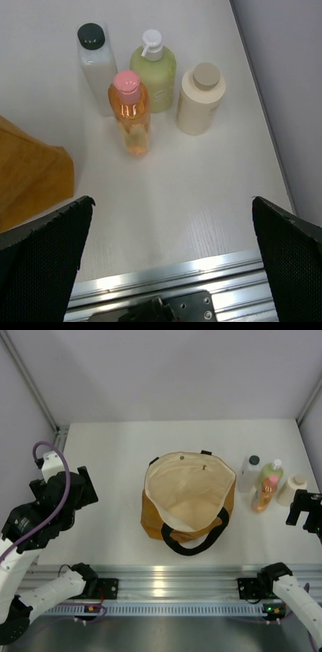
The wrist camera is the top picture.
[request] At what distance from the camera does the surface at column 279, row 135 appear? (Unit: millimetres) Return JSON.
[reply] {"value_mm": 537}
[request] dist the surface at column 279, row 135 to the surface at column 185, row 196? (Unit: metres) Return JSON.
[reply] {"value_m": 0.244}
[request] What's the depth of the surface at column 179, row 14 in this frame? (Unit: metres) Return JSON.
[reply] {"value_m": 0.602}
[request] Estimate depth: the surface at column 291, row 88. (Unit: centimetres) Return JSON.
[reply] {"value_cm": 47.5}
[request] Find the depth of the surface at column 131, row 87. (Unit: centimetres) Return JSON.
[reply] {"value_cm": 31.3}
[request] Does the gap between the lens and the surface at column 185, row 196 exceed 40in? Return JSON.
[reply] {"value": false}
